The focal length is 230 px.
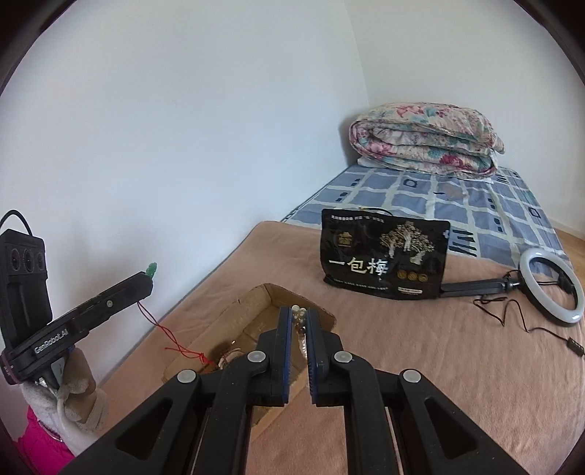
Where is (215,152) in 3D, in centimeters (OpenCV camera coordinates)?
(-19.8, -25.6, 50.6)

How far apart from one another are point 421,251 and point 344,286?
0.17 m

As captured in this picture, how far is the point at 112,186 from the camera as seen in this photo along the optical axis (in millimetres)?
324

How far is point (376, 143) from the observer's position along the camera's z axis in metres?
0.90

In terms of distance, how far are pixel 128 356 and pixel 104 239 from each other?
11.40 inches

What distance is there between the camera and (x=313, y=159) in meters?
0.84

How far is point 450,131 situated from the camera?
2.148 feet

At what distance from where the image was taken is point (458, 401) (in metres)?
0.20

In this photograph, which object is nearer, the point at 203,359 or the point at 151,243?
the point at 203,359

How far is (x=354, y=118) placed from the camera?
1047 mm

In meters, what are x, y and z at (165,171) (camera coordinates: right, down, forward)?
(-0.284, -0.182, 0.415)

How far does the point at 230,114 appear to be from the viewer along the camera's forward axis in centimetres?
50.0

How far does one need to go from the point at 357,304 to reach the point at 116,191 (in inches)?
20.70

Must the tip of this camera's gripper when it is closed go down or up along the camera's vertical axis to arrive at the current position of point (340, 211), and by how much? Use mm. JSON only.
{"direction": "up", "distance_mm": 112}

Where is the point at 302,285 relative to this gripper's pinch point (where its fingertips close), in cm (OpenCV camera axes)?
(1.7, 3.1, 33.9)

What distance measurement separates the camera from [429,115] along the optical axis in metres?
0.68

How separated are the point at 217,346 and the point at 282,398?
1.120ft

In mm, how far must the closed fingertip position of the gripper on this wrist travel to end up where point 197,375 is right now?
72

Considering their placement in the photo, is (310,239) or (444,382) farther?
(310,239)

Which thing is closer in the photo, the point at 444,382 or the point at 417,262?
the point at 444,382

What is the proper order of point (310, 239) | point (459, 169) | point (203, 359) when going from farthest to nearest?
1. point (459, 169)
2. point (310, 239)
3. point (203, 359)

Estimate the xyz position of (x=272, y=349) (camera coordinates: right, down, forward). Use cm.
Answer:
(-0.9, 3.9, 8.7)

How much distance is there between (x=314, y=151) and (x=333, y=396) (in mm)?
897

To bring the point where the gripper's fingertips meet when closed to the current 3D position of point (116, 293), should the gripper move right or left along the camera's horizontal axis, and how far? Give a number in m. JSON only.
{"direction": "left", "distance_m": 0.130}

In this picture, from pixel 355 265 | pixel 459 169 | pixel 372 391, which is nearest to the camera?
pixel 372 391

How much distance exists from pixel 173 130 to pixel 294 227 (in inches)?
16.44

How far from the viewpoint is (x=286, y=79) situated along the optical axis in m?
0.61
